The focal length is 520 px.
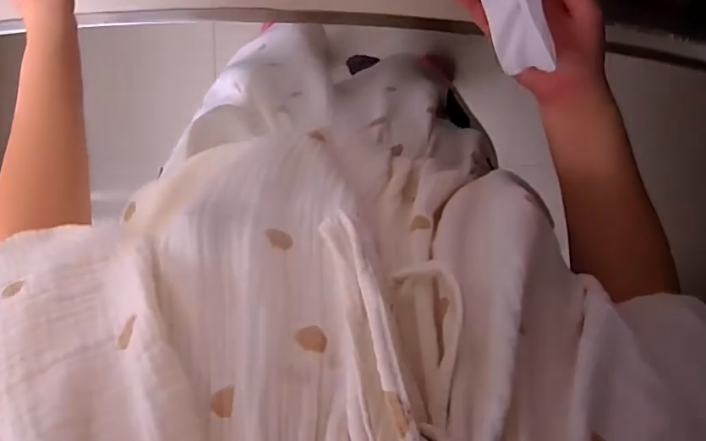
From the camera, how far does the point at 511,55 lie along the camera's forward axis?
313mm

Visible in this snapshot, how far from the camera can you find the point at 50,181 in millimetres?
322

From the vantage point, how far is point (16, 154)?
318 mm

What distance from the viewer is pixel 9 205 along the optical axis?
31.0 centimetres

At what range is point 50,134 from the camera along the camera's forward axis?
0.324 m

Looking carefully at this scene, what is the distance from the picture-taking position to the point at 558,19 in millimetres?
307

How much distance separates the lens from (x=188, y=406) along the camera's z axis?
172 millimetres

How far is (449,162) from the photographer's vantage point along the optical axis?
0.423 m
